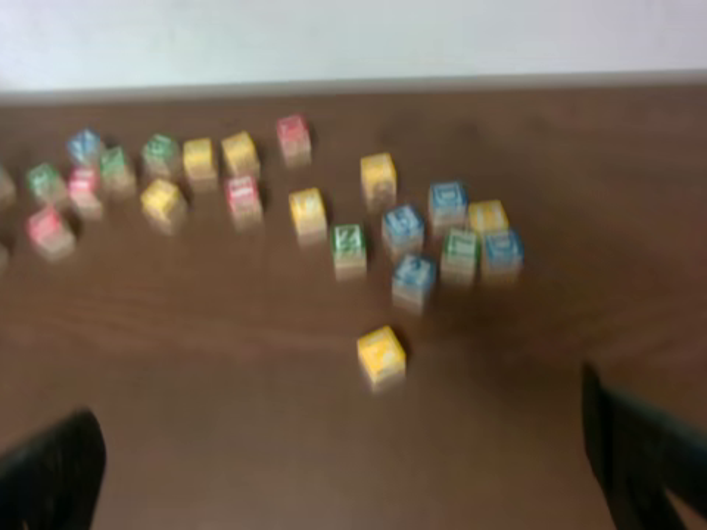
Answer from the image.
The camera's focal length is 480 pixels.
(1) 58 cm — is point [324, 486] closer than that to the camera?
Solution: yes
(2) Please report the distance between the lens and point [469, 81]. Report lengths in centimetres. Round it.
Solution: It's roughly 57 cm from the lens.
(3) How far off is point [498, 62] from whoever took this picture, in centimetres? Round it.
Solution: It's roughly 56 cm from the lens.
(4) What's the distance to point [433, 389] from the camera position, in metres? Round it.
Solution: The camera is 0.40 m from point [433, 389].
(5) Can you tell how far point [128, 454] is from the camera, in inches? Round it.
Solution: It's about 15 in away.
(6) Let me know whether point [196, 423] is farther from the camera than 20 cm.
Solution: yes
